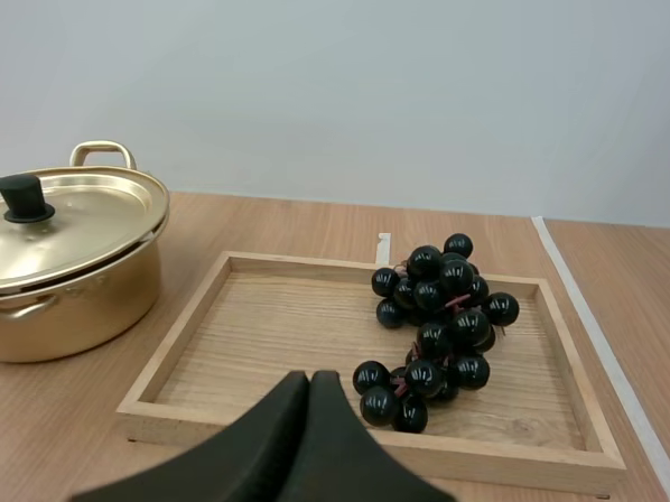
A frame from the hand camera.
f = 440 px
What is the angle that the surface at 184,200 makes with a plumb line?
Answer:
90 degrees
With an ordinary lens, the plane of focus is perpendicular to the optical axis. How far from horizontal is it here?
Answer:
57 degrees
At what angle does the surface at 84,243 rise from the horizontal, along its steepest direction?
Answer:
6 degrees
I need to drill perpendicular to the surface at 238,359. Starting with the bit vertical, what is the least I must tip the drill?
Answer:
0 degrees
